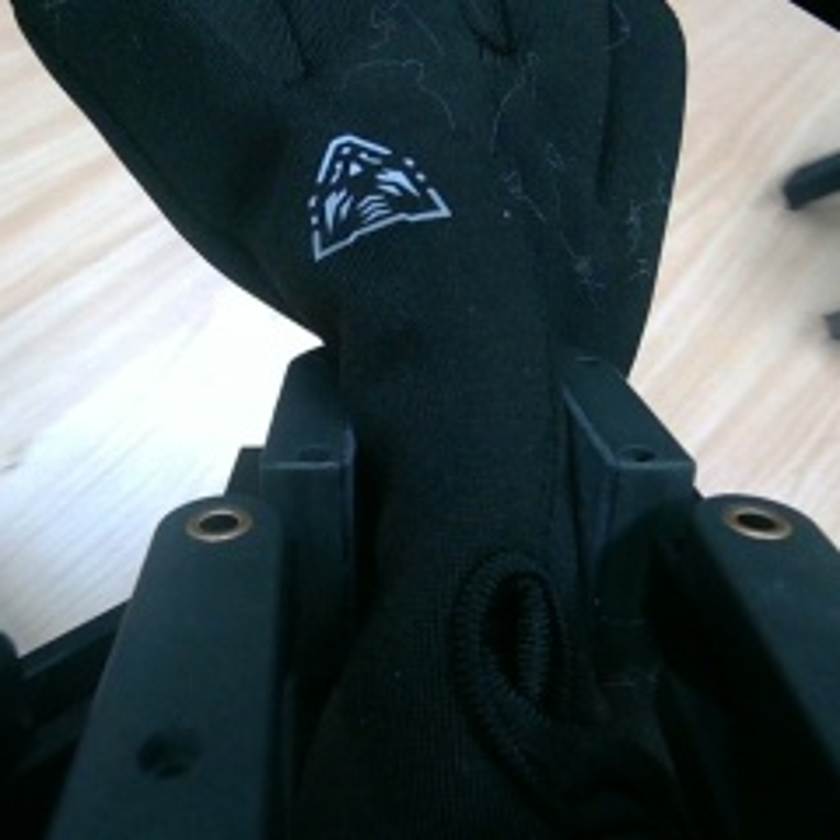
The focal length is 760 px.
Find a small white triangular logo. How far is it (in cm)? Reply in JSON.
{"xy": [372, 194], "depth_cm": 9.7}
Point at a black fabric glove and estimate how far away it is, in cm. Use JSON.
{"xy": [404, 155], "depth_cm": 9.9}
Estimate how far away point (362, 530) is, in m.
0.088
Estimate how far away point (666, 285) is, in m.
0.370
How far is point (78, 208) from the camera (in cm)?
35.5
